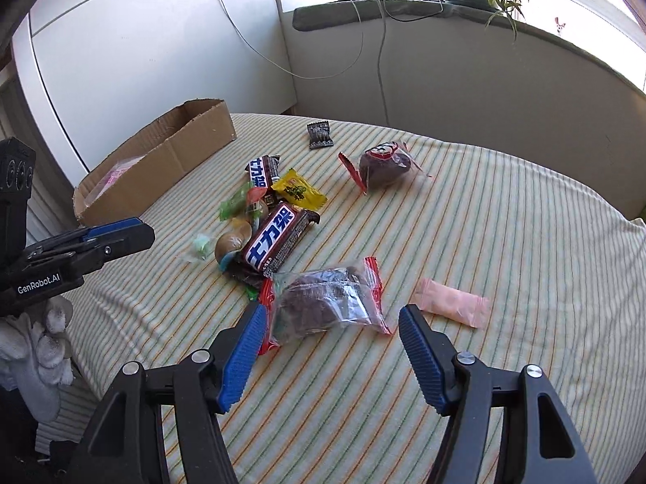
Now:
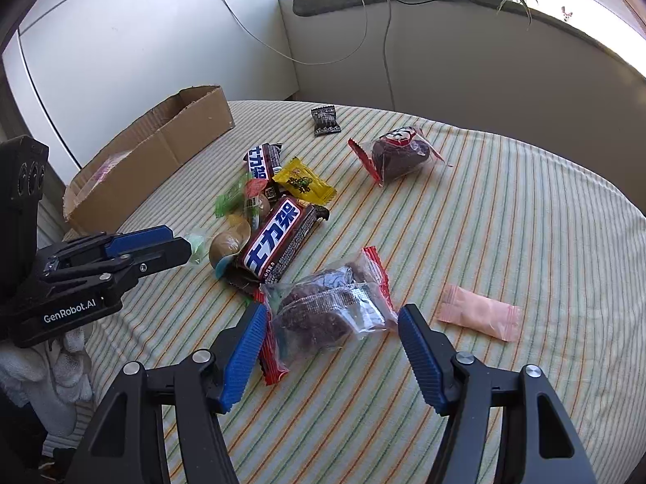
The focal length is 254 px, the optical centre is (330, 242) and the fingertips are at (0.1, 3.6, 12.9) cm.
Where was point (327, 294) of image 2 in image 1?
[322, 285]
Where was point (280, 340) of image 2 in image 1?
[275, 318]
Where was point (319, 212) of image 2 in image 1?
[311, 217]
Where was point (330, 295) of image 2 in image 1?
[324, 286]
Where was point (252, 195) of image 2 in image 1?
[253, 201]
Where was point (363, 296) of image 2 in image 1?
[353, 293]
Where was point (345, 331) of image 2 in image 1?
[330, 319]
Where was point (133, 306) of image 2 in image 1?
[143, 297]
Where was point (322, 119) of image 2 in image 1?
[316, 134]
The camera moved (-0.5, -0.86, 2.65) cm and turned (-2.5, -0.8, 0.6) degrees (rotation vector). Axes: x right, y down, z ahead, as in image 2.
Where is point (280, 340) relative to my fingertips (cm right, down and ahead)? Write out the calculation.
Same point in image 1: (275, 318)
Lens distortion: too large to triangulate
Estimated depth ≈ 11.3 cm
Right of the camera ≈ -2.4 cm
Down from the camera ≈ 4.7 cm
Offset = (right, down, depth) − fingertips = (-2.4, 4.7, 11.3) − (0.1, 3.6, 12.9) = (-2.5, 1.1, -1.6) cm
If I closed now, would that point be between the fingertips? maybe
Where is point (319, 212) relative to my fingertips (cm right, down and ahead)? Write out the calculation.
Same point in image 1: (311, 217)
Lens distortion: small
Corrected for the turn = (311, 217) rotated by (2.5, 0.8, -0.6) degrees = (314, 206)
Shift in y = 206 − 212 = -6 px, too small to triangulate
Estimated depth ≈ 17.2 cm
Right of the camera = (x − centre x) × depth ÷ focal length = (319 − 330) × 17.2 ÷ 254 = -0.7 cm
Down from the camera = (y − centre y) × depth ÷ focal length = (212 − 242) × 17.2 ÷ 254 = -2.0 cm
Offset = (right, down, depth) − fingertips = (-0.7, -2.0, 17.2) − (0.1, 3.6, 12.9) = (-0.8, -5.6, 4.3) cm
If I closed now, would that point be between the fingertips? no
